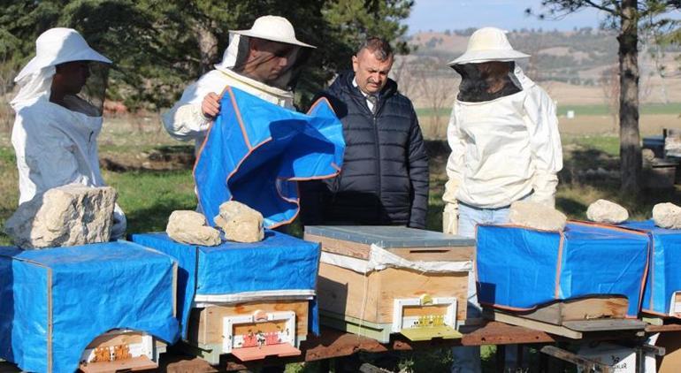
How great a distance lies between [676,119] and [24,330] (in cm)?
4392

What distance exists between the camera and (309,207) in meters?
4.59

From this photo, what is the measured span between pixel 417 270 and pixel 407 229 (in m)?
0.47

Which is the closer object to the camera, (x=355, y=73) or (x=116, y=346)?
(x=116, y=346)

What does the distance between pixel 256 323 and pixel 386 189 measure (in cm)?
153

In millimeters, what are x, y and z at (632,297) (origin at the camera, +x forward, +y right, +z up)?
(4188, 1324, -503)

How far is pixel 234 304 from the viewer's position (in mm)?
3191

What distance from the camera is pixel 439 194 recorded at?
1392 centimetres

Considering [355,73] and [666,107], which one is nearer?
[355,73]

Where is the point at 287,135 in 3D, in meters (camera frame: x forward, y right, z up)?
(3.81, -0.22, 0.21)

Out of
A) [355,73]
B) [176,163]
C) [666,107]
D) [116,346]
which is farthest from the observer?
[666,107]

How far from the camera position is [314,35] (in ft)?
47.3

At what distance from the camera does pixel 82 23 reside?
13.0 meters

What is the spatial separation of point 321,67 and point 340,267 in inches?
457

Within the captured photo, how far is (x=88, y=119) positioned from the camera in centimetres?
374

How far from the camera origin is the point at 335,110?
4.52 m

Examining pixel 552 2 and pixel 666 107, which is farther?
pixel 666 107

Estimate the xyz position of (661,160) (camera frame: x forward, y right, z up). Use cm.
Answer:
(1384, 480, 39)

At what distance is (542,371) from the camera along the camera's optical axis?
4691 mm

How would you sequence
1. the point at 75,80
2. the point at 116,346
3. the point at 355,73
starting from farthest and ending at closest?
the point at 355,73
the point at 75,80
the point at 116,346

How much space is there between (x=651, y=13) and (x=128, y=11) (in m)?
7.61

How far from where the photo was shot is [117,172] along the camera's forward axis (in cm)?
1628

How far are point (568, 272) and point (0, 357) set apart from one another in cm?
228
